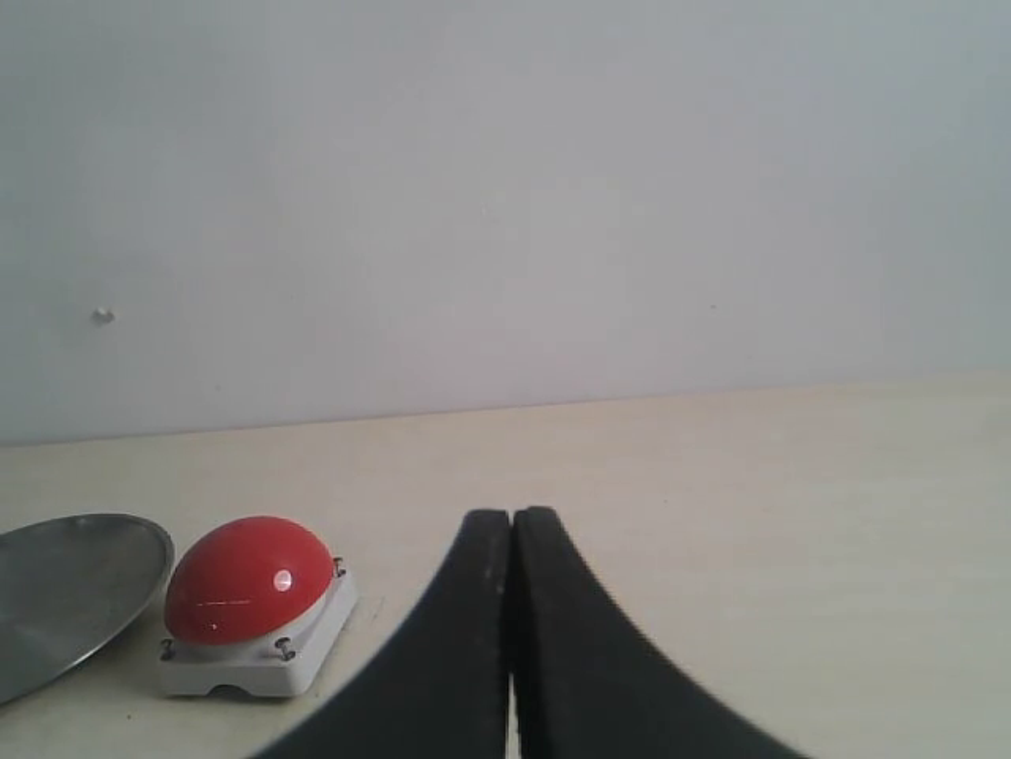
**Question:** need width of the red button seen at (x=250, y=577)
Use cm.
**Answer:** 10.0

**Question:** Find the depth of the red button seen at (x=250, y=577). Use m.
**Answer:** 0.410

